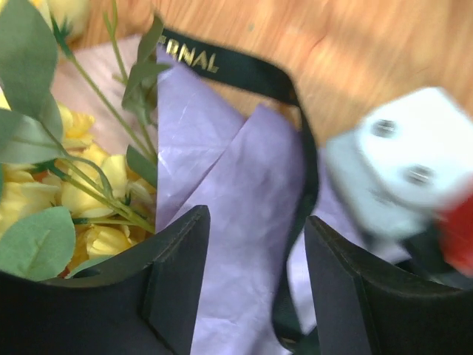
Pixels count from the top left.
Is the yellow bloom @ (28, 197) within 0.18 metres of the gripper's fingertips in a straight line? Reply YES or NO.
YES
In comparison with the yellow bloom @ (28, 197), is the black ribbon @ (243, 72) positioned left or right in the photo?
right
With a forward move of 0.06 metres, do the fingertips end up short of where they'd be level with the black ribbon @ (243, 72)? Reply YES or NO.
YES
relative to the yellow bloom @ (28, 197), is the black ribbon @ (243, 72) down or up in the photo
up
